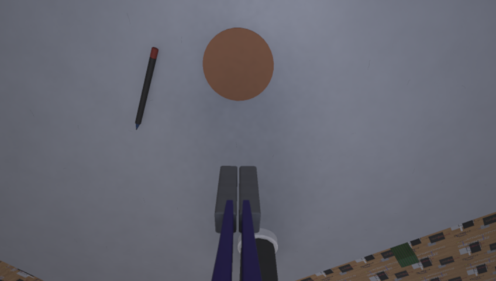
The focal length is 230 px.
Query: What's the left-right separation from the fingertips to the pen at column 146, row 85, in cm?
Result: left by 13.4 centimetres
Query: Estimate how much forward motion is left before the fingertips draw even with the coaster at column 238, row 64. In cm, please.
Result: 21.8 centimetres
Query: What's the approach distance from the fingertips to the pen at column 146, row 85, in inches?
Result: 8.5 inches
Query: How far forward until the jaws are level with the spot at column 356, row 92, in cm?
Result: 21.6 centimetres
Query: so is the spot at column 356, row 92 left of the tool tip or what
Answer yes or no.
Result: no
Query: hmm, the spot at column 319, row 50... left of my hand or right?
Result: right
